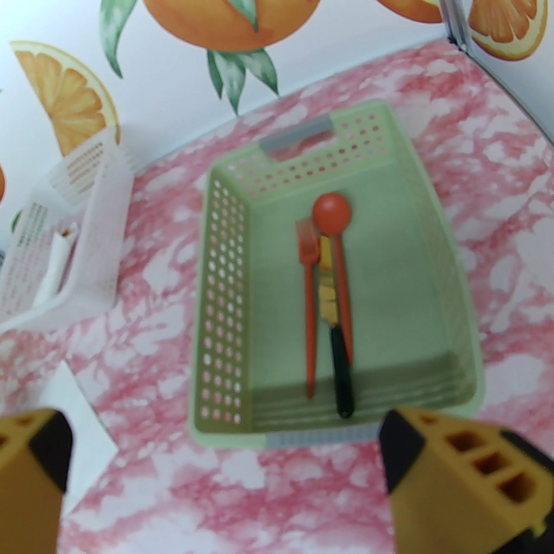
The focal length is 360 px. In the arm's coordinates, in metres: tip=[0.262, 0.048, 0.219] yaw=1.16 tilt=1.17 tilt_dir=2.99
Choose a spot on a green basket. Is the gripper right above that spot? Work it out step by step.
Green basket: pixel (221, 303)
Spot straight below the gripper: (368, 456)
Offset right in the picture ≈ -0.104 m
Offset up in the picture ≈ 0.150 m
Picture right, in the arm's axes = (cos(yaw), sin(yaw)) = (cos(1.16), sin(1.16)) = (0.399, 0.917)
Picture up, in the arm's axes = (-sin(yaw), cos(yaw)) = (-0.917, 0.399)
Move = offset right × picture right + offset up × picture up = -0.104 × (0.399, 0.917) + 0.150 × (-0.917, 0.399) = (-0.179, -0.036) m
New position = tip + move = (0.262, 0.048) + (-0.179, -0.036) = (0.083, 0.012) m
Length of the move = √((-0.179)² + (-0.036)²) = 0.183 m
Lined up (within 0.02 m)? 0.183 ≥ 0.02, so no
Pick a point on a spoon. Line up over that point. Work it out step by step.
Spoon: pixel (331, 213)
Spot straight below the gripper: (368, 456)
Offset right in the picture ≈ 0.008 m, ignoring height (the point only appears left of the landing spot because of the viewpoint)
Offset up in the picture ≈ 0.232 m
Picture right, in the arm's axes = (cos(yaw), sin(yaw)) = (cos(1.16), sin(1.16)) = (0.399, 0.917)
Picture up, in the arm's axes = (-sin(yaw), cos(yaw)) = (-0.917, 0.399)
Move = offset right × picture right + offset up × picture up = 0.008 × (0.399, 0.917) + 0.232 × (-0.917, 0.399) = (-0.210, 0.100) m
New position = tip + move = (0.262, 0.048) + (-0.210, 0.100) = (0.052, 0.148) m
Length of the move = √((-0.210)² + 0.100²) = 0.233 m
Lined up before moving (within 0.02 m)? 0.233 ≥ 0.02, so no
